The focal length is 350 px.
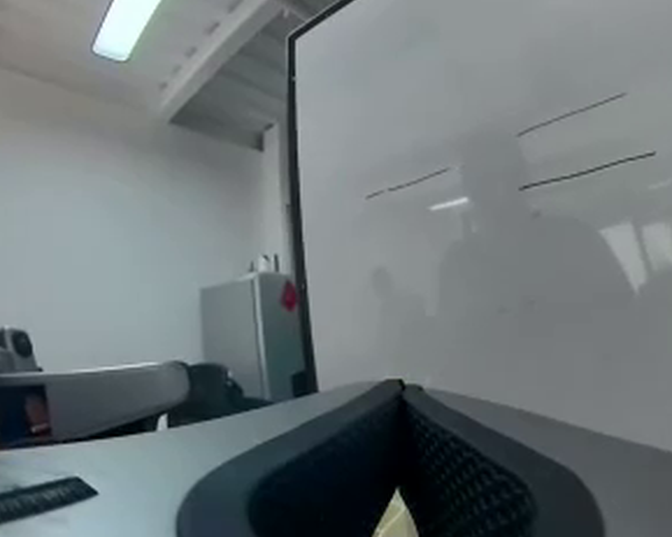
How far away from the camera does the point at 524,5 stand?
1.018 feet

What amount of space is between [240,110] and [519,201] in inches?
121.14

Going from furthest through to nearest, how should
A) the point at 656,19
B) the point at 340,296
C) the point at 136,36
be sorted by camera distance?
the point at 136,36 → the point at 340,296 → the point at 656,19

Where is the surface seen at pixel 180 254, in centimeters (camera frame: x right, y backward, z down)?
(-114.0, -257.2, -7.8)

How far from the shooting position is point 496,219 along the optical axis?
0.346 metres

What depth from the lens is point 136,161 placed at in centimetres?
243.5

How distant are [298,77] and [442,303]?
0.465m

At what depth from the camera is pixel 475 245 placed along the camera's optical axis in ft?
1.187

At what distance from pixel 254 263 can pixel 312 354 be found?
252.8 cm

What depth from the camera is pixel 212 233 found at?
2.765 meters

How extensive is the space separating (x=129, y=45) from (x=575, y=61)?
1.997 m

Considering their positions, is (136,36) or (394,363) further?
(136,36)

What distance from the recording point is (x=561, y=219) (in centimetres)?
29.9

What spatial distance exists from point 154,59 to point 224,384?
90.51 inches

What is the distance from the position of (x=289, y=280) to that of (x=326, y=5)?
5.899ft

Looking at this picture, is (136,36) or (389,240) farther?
(136,36)

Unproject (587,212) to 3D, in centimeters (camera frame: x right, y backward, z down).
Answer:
(24.1, -28.3, -4.7)

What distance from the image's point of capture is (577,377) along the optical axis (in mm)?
290

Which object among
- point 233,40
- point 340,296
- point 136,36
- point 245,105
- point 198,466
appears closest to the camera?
point 198,466

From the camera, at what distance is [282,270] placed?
2.915 metres

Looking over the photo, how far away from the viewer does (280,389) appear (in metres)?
2.276

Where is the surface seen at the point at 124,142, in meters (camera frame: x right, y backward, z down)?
(-1.591, -2.383, -0.851)
